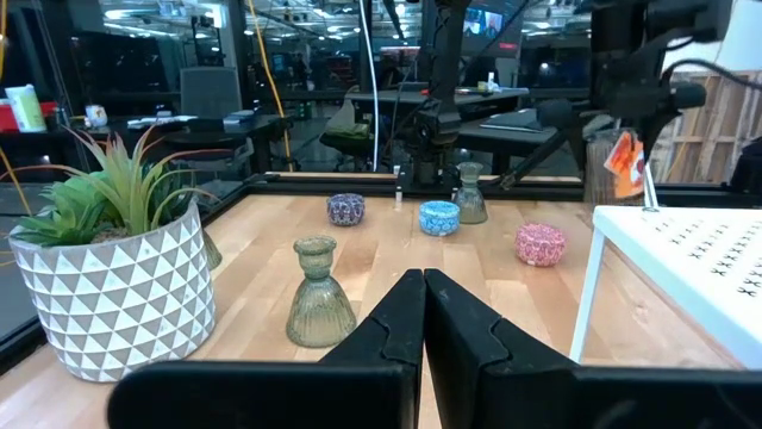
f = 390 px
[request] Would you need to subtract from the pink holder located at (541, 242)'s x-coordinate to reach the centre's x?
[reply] yes
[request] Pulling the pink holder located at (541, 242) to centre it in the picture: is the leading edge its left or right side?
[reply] left
